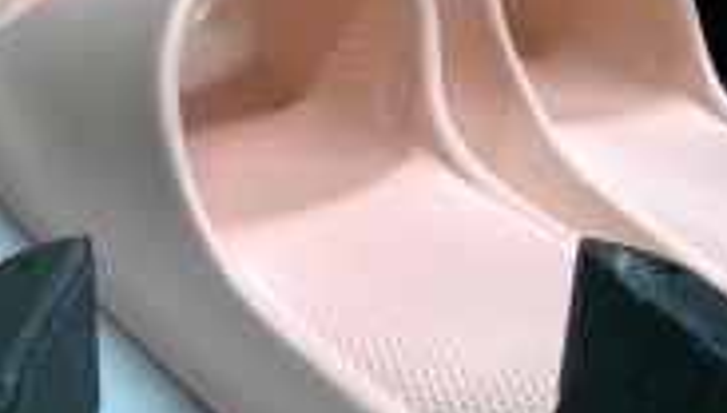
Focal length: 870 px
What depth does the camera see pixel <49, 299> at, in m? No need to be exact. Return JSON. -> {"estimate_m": 0.08}
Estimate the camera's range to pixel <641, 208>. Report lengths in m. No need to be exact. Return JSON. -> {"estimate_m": 0.21}
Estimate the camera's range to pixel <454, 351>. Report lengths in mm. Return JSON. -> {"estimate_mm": 150}
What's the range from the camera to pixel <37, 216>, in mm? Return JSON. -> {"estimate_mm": 194}
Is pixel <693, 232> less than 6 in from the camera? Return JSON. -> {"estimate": false}
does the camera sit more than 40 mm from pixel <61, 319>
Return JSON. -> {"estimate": true}
